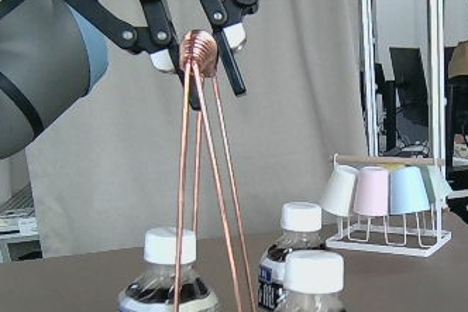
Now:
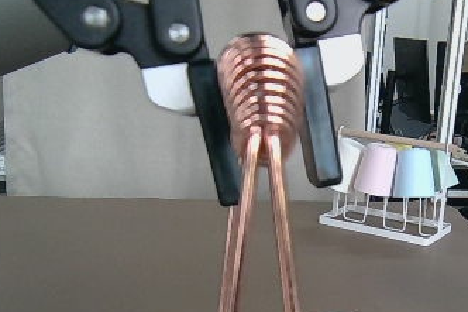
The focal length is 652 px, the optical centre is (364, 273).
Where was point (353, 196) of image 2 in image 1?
[355, 218]
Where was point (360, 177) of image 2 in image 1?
[357, 200]
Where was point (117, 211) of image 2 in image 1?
[139, 260]
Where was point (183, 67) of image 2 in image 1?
moved
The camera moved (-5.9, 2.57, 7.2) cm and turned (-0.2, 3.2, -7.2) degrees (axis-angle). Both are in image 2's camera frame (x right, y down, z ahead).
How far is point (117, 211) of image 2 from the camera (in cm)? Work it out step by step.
Match in image 1: (139, 260)
Lens distortion: small
Without the rotation = (139, 260) rotated by (0.2, -3.2, 7.2) degrees = (101, 226)
Disparity in x = 101 − 117 = -16 px
Pixels from centre = 101 − 364 = -263 px
Depth = (focal length × move right − pixels from centre × move ahead) / disparity = (652 × (-5.9) − (-263) × 7.2) / (-16) = (-3846.8 − (-1893.6)) / (-16) = -1953.2 / (-16) = 122.1 cm
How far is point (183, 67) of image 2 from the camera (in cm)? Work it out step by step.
Match in image 1: it moved, so can't triangulate
Estimated depth ≈ 16.8 cm
